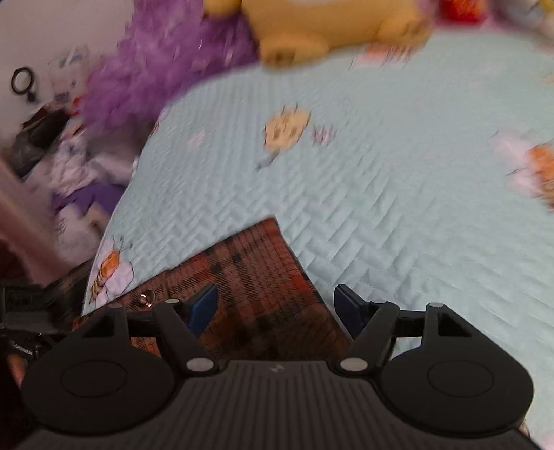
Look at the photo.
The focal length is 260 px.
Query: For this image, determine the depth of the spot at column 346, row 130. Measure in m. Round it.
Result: Approximately 0.38 m
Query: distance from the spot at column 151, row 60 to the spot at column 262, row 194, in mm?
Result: Approximately 665 mm
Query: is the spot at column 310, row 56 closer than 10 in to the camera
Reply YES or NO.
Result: NO
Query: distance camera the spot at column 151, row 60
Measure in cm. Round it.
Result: Approximately 63 cm
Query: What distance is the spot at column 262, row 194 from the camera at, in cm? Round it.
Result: Approximately 36 cm
